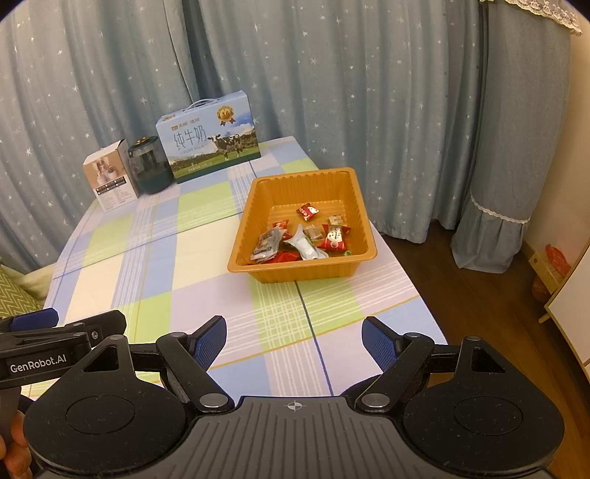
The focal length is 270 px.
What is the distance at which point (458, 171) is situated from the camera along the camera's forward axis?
1208mm

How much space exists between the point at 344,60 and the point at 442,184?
0.860m

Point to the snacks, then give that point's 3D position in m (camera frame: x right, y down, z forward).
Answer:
[302, 239], at (0.014, -0.027, 0.468)

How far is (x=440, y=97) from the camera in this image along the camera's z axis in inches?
35.21

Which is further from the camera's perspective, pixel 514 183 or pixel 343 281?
pixel 514 183

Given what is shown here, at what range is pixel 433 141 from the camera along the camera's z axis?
1.043 meters

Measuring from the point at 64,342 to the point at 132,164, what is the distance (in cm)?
75.8

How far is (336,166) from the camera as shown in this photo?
1102 mm

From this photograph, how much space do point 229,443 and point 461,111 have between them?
1.458 meters

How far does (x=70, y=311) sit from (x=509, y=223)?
5.407 ft

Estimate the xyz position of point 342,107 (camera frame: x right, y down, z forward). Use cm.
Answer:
(18.0, -56.3, 94.0)

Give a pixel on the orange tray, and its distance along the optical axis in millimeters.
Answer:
(258,199), 546 millimeters

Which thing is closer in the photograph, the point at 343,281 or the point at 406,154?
the point at 343,281

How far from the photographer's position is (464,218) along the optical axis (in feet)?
4.082

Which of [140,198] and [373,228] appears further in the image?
[140,198]

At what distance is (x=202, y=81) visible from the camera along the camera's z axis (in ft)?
2.566

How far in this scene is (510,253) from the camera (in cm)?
113.0

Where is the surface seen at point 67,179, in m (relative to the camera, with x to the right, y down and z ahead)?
(-0.929, -0.306, 0.810)

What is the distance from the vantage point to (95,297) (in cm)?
47.8
